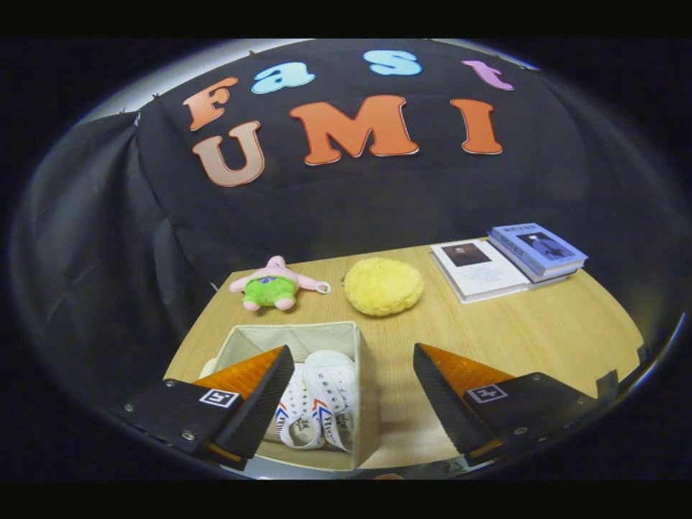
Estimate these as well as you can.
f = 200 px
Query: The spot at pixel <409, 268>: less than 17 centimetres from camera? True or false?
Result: False.
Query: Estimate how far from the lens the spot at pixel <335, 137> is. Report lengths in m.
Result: That's 0.456 metres.
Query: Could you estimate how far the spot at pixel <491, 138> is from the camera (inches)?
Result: Roughly 16.8 inches from the viewpoint.
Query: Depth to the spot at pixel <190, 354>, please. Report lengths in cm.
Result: 31.8 centimetres or so.
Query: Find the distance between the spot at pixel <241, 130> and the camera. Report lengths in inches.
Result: Somewhere near 16.7 inches.
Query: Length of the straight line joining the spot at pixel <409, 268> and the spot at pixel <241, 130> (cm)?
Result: ~56.9 centimetres
